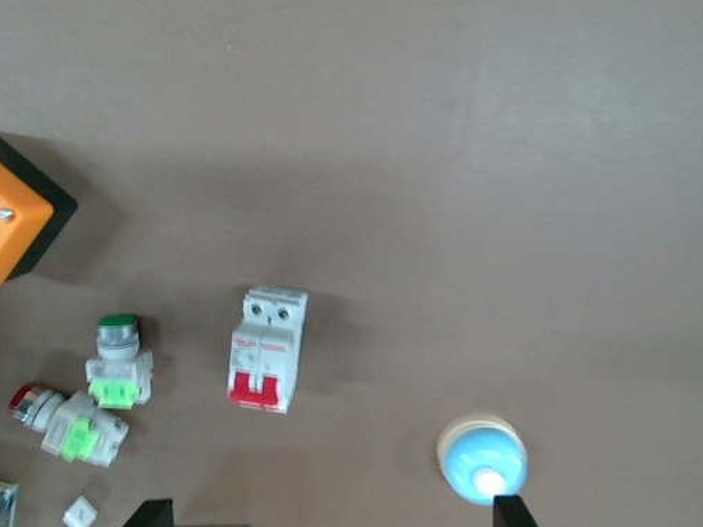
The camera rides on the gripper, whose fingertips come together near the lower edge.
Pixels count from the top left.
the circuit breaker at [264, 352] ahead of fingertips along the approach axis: 17.7 centimeters
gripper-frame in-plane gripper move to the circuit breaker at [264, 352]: 5.3 centimeters left / 1.2 centimeters up
